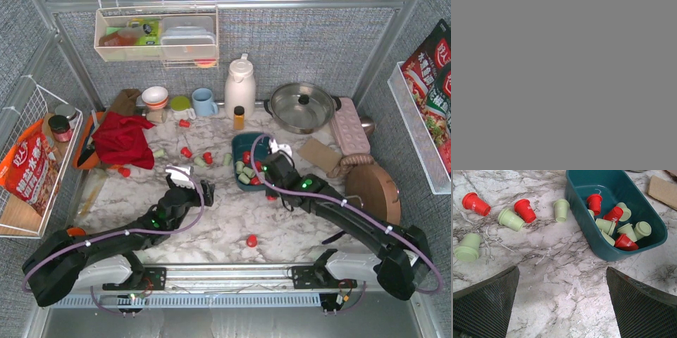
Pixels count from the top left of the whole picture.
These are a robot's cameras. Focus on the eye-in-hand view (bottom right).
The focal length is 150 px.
Q1. Need depth of the storage basket at column 611, row 254 from the camera. (in inches)
A1. Maybe 11 in.

Q2. Estimate depth: the spot at column 567, row 188. (in inches)
A2. Its depth is about 13 in.

Q3. The spot at column 651, row 282 and the storage basket at column 611, row 254: distance? (in inches)
A3. About 5 in, straight-line.

Q4. Report the point-to-point distance between the spot at column 619, row 304 and the spot at column 522, row 257. (in inches)
A4. I get 8 in.

Q5. Find the depth of the spot at column 522, row 257. (in inches)
A5. That's 11 in.

